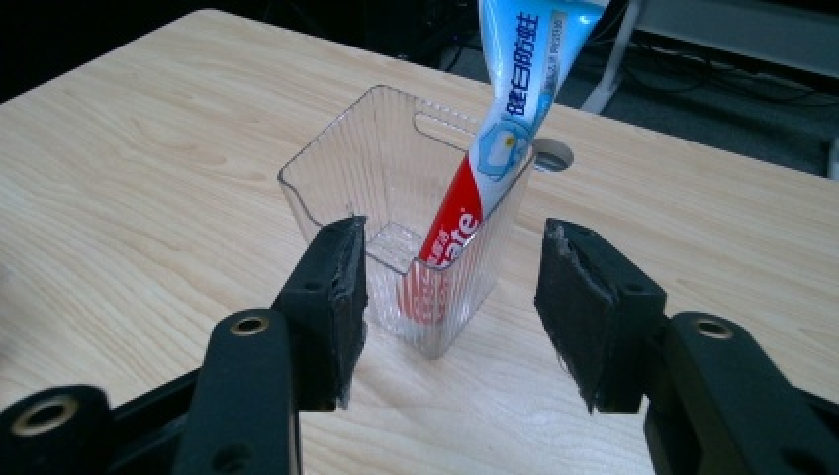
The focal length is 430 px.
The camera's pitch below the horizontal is 50 degrees.
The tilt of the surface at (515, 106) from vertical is 34 degrees.
